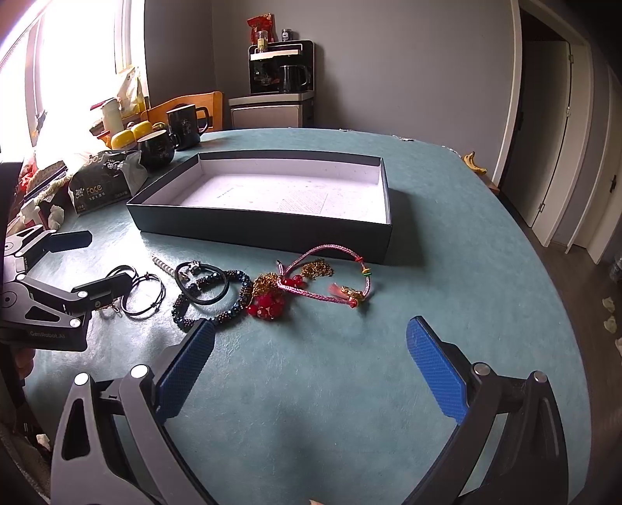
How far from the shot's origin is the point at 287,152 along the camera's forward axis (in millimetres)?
322

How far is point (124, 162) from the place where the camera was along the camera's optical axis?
0.312m

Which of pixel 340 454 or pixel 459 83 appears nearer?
pixel 340 454

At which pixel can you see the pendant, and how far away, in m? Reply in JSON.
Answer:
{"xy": [268, 303], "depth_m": 0.163}

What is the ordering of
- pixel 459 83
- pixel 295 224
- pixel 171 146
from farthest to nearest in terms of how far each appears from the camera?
pixel 459 83, pixel 171 146, pixel 295 224

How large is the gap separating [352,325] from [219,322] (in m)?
0.094

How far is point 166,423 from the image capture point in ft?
0.330

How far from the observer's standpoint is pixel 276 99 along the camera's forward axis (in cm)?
100.4

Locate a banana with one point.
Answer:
(470,162)

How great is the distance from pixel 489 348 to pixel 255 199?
29.0cm

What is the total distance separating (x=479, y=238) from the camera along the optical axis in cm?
23.1

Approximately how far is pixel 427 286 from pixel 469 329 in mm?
52

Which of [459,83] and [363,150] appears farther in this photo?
[459,83]

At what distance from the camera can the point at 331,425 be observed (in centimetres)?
10.8

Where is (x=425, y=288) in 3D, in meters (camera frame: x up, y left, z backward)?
(-0.028, -0.098, -0.180)

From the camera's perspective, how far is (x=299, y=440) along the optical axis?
0.101 metres

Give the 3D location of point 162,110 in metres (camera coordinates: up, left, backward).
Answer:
(0.596, 0.598, -0.716)

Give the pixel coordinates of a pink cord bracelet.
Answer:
(327, 278)

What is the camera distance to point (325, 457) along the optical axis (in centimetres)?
9.3

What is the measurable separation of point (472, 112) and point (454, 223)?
4.692ft
